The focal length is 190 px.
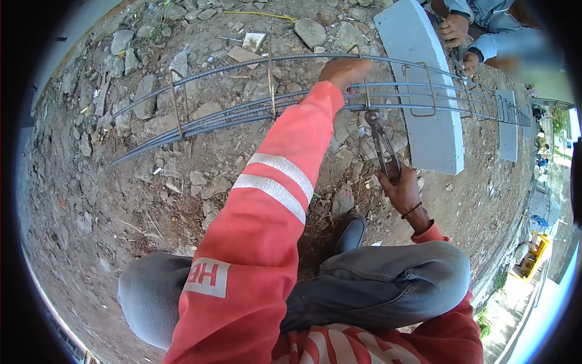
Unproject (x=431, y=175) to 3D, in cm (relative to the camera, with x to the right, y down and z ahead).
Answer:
(58.1, -4.0, 68.3)

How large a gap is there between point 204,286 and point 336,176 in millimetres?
491

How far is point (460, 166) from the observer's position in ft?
1.410

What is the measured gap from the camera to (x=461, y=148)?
424mm

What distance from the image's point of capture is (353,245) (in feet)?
1.854

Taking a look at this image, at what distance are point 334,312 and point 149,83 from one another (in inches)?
28.70

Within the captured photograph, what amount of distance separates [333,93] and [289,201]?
0.173m

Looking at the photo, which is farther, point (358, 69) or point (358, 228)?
point (358, 228)

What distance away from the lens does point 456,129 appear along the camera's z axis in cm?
39.8

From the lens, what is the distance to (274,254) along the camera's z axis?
17.7 cm

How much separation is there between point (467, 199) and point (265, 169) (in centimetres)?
129.3

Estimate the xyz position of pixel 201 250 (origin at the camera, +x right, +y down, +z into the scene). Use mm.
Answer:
(-106, 70, 168)

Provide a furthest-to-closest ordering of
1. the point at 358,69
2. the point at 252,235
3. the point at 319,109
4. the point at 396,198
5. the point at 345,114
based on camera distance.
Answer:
1. the point at 345,114
2. the point at 396,198
3. the point at 358,69
4. the point at 319,109
5. the point at 252,235

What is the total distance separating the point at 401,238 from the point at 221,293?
763 mm

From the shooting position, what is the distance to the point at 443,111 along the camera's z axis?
1.317 ft

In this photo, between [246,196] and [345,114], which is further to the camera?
[345,114]

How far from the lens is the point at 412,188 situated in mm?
334

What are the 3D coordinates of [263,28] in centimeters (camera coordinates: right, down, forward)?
(-11.4, -47.2, 41.0)

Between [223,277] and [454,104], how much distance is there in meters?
0.656

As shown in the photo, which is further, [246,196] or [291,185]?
[291,185]

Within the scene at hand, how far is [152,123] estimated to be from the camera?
38.5 centimetres

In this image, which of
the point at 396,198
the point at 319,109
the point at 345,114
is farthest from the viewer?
the point at 345,114

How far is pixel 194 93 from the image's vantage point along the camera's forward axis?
1.298 ft
